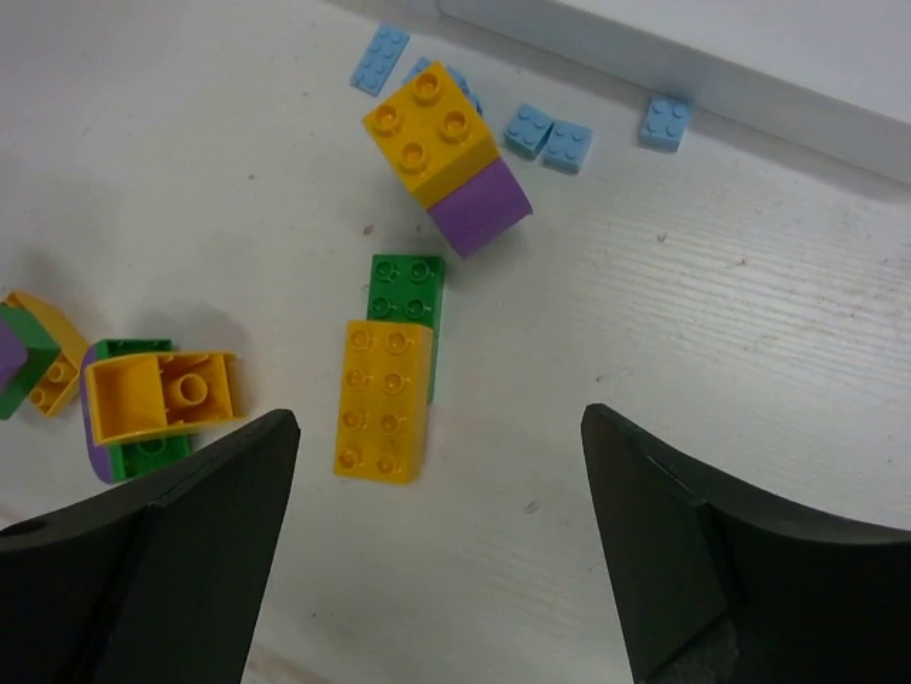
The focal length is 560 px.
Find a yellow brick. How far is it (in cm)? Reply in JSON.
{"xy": [437, 143], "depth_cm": 17.5}
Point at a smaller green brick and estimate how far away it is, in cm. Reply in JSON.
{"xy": [134, 459], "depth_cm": 24.3}
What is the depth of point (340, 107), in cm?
27.0
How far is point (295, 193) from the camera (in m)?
0.272
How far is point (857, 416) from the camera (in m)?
0.211
